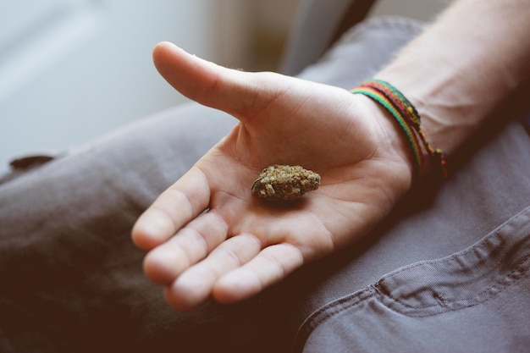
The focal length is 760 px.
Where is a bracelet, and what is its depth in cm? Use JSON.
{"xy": [404, 121], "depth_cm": 42.1}
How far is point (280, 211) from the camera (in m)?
0.38
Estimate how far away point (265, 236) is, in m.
0.37
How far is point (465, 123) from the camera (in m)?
0.44
